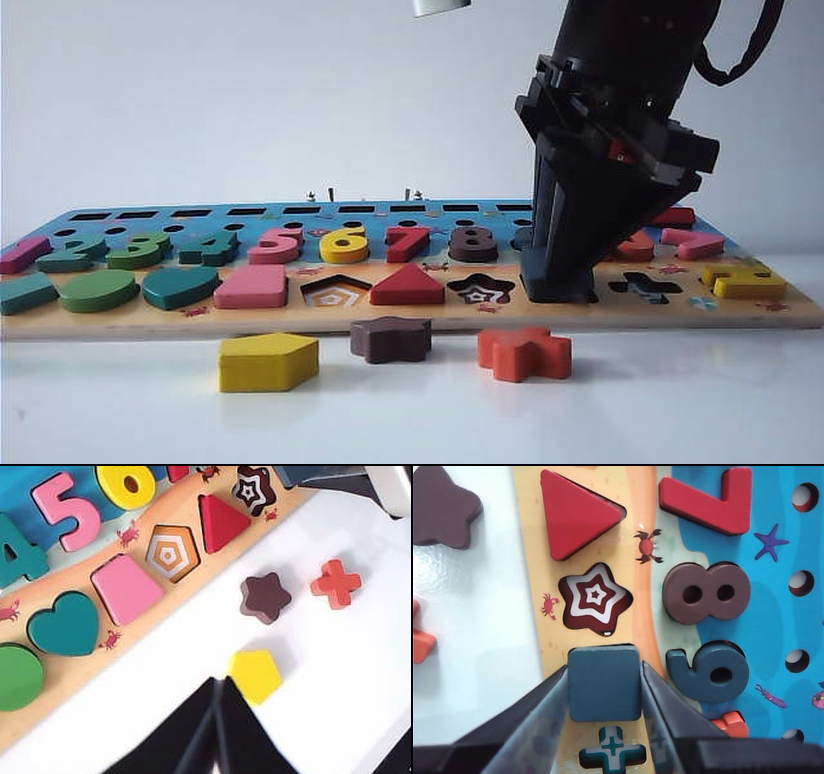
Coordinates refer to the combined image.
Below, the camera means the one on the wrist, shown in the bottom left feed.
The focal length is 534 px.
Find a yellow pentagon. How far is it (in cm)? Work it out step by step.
Pixel: (255, 672)
Edge pixels: (240, 651), (271, 694)
Size in the image = √((271 - 240)² + (694 - 651)²) = 53 px
Actual size ≈ 3.0 cm
Distance = focal length × actual size / size in the image = 534 × 3.0 / 53 = 30.2 cm
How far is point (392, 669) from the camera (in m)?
0.362
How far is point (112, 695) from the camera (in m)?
0.282
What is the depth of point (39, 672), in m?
0.259
